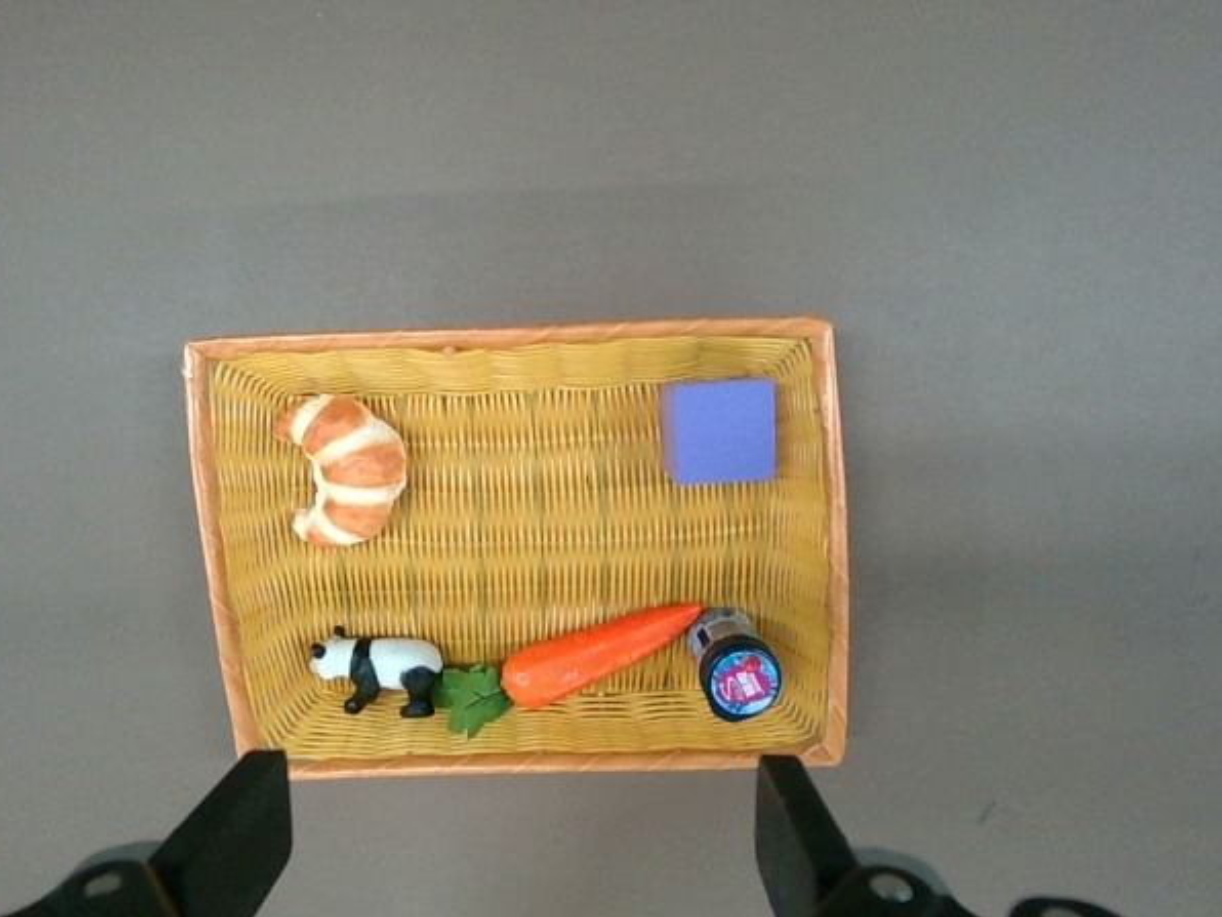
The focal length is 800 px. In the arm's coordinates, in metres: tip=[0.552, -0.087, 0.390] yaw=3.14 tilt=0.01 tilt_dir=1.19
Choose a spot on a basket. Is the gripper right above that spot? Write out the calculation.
Basket: pixel (540, 524)
Where the gripper would land: (561, 535)
Gap right in the picture ≈ -0.014 m
Gap up in the picture ≈ 0.008 m
Picture right, in the arm's axes = (cos(yaw), sin(yaw)) = (cos(3.14), sin(3.14)) = (-1.000, 0.002)
Picture up, in the arm's axes = (-sin(yaw), cos(yaw)) = (-0.002, -1.000)
Move = gap right × picture right + gap up × picture up = -0.014 × (-1.000, 0.002) + 0.008 × (-0.002, -1.000) = (0.014, -0.008) m
New position = tip + move = (0.552, -0.087) + (0.014, -0.008) = (0.566, -0.095) m
Distance to move = √(0.014² + (-0.008)²) = 0.016 m
Lined up (within 0.02 m)? 0.016 < 0.02, so yes
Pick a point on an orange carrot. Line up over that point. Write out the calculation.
Orange carrot: pixel (546, 671)
Where the gripper would land: (561, 535)
Gap right in the picture ≈ -0.011 m
Gap up in the picture ≈ -0.087 m
Picture right, in the arm's axes = (cos(yaw), sin(yaw)) = (cos(3.14), sin(3.14)) = (-1.000, 0.002)
Picture up, in the arm's axes = (-sin(yaw), cos(yaw)) = (-0.002, -1.000)
Move = gap right × picture right + gap up × picture up = -0.011 × (-1.000, 0.002) + (-0.087) × (-0.002, -1.000) = (0.011, 0.087) m
New position = tip + move = (0.552, -0.087) + (0.011, 0.087) = (0.563, 0.000) m
Distance to move = √(0.011² + 0.087²) = 0.088 m
Lined up to begin with (within 0.02 m)? 0.088 ≥ 0.02, so no
